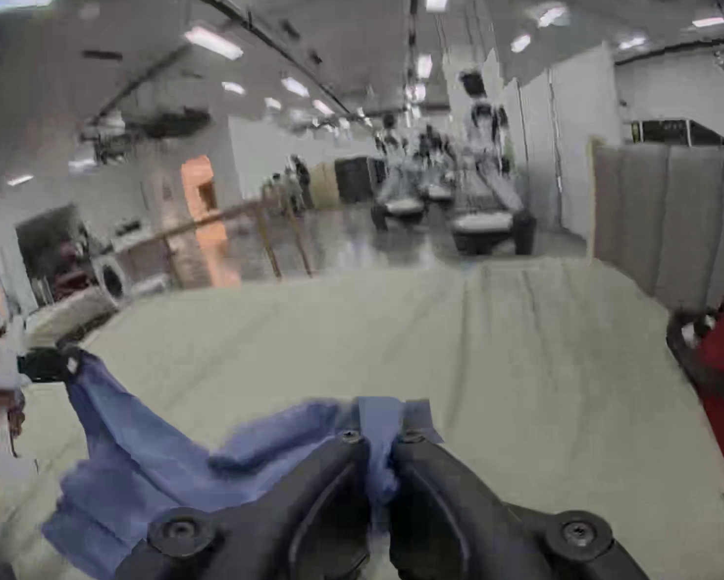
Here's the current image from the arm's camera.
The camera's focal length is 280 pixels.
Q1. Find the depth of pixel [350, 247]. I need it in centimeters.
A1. around 359.2 cm

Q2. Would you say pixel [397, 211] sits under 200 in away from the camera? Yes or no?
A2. yes

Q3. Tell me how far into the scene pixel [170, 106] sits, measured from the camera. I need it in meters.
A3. around 5.330 m

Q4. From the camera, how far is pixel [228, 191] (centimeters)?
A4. around 638.3 cm

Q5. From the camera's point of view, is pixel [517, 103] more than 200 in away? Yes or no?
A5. no

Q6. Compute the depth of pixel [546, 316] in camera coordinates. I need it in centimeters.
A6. around 46.6 cm

